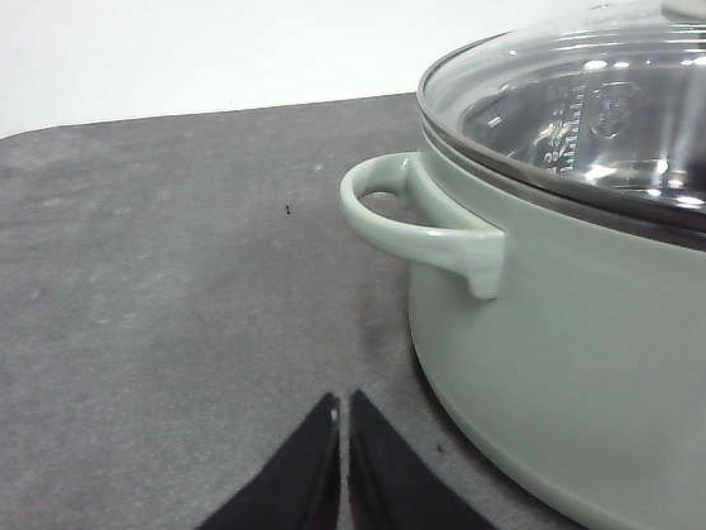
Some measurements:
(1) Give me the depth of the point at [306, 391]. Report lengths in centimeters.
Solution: about 29.6 cm
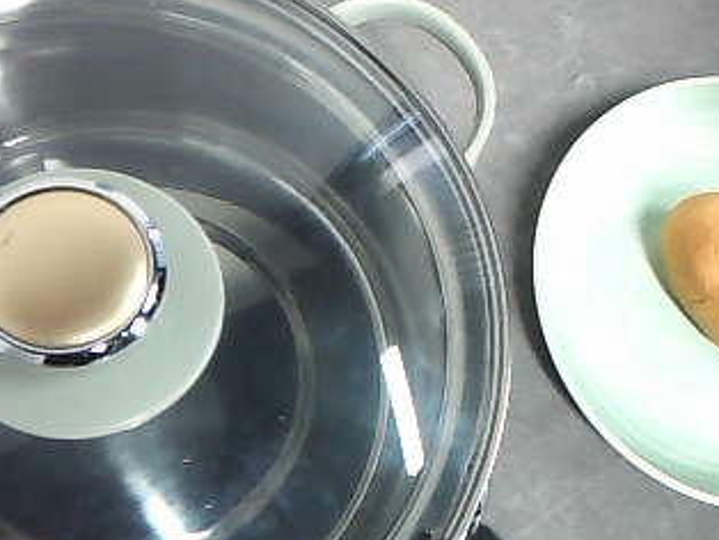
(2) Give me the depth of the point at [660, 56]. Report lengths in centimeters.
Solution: about 51.5 cm
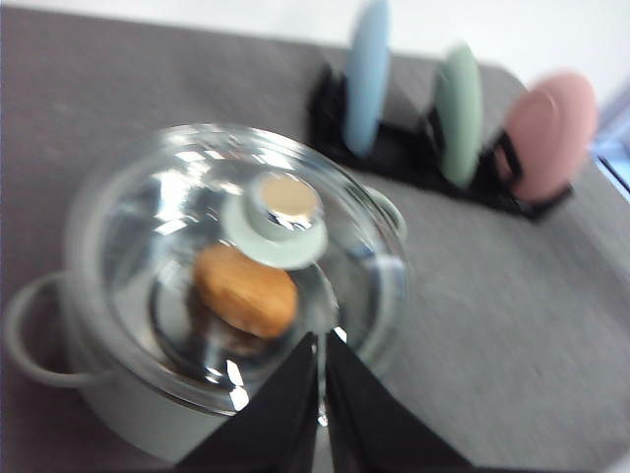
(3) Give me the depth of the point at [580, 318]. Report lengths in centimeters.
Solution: about 64.1 cm
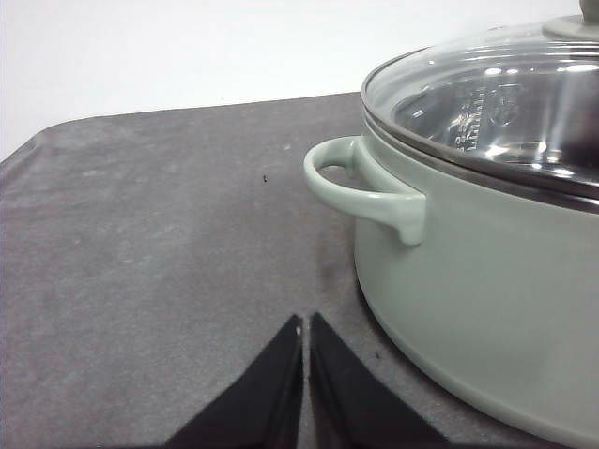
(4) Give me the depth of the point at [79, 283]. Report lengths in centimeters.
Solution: about 34.4 cm
